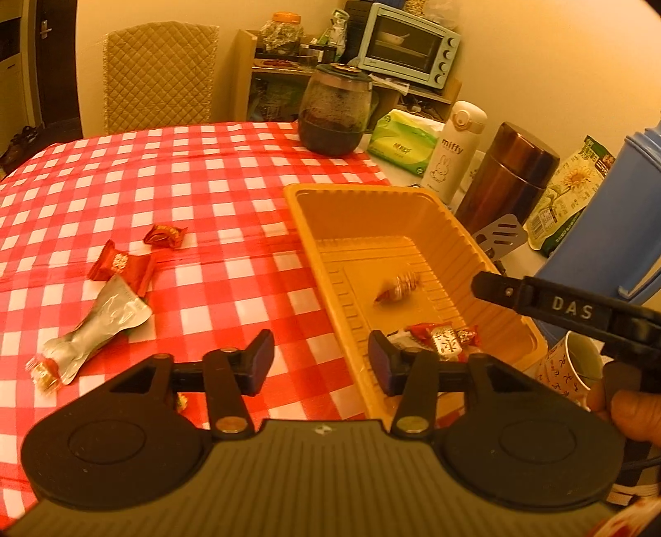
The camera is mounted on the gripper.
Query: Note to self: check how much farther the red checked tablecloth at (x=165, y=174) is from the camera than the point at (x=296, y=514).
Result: 374 mm
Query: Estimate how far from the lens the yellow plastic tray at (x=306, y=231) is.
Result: 288 mm
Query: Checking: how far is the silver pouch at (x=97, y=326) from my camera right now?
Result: 209 mm
